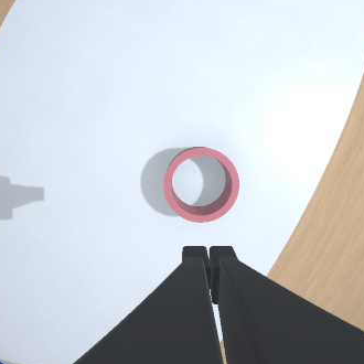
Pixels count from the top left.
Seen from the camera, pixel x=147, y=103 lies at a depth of 37 centimeters.
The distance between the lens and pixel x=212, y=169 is 39 centimeters.
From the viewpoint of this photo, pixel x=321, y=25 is 35 centimeters away.
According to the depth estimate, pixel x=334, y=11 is 35 centimeters from the camera.
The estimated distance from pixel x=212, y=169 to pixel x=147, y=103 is 13 centimeters.
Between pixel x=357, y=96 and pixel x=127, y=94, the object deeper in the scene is pixel x=357, y=96.
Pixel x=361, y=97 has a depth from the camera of 100 centimeters.
